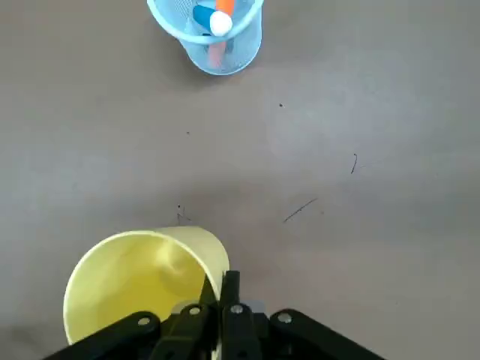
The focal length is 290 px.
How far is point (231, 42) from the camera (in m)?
0.229
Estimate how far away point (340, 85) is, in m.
0.295
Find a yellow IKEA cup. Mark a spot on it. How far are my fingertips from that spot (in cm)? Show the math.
Where the fingertips would meet: pixel (225, 283), depth ≈ 15.6 cm
Yellow IKEA cup: pixel (133, 271), depth ≈ 18.4 cm
Ahead = object depth − fingertip depth = 18.4 − 15.6 = 2.8 cm
Right of the fingertips ≈ -6.0 cm
Down from the fingertips ≈ 0.3 cm
Distance = √(ahead² + right² + down²) = √(2.8² + (-6.0)² + 0.3²) = 6.6 cm
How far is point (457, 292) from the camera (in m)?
0.304
